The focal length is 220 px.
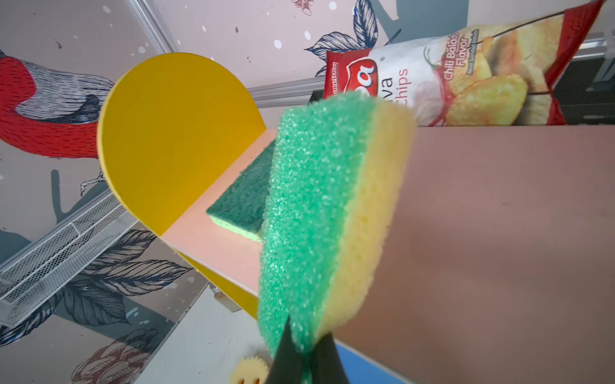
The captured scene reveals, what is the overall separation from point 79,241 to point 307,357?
1.935 ft

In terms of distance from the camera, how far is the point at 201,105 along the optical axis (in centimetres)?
25.2

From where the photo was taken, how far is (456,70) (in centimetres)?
22.4

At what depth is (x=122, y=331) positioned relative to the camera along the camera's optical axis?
572 mm

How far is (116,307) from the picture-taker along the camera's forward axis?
0.555m

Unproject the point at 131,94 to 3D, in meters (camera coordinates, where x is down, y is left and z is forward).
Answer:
(-0.082, 0.161, 0.198)

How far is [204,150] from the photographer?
26.1 cm

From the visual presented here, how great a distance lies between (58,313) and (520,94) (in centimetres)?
86.2

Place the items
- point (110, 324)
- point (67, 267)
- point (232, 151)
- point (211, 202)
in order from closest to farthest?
point (211, 202) → point (232, 151) → point (67, 267) → point (110, 324)

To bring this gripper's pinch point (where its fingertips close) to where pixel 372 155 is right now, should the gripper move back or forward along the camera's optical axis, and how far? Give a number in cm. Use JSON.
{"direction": "back", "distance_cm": 3.7}

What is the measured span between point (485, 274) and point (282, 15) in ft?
1.489

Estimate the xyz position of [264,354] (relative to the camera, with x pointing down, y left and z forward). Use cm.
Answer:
(35.9, 9.9, 50.0)

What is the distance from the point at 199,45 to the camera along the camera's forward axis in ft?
1.709

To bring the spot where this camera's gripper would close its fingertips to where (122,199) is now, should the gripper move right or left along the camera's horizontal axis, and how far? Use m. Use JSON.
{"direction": "left", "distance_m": 0.171}

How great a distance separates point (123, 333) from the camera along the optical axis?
1.888 feet

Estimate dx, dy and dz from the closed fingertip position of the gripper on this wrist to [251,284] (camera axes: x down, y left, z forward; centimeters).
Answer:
(1.5, 3.9, 6.3)

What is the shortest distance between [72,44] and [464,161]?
70.4 cm

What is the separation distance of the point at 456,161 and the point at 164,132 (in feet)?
0.909

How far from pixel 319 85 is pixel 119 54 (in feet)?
1.571

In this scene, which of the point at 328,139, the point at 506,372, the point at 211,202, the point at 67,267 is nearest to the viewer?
the point at 328,139

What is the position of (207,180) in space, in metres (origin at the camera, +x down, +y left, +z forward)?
(-0.010, 0.124, 0.269)

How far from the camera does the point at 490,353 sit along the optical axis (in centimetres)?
9.6

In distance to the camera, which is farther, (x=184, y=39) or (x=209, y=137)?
(x=184, y=39)

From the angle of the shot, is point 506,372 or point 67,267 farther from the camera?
point 67,267

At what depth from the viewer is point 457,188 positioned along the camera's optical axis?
0.526 feet

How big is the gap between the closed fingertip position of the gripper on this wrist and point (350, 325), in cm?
4.2
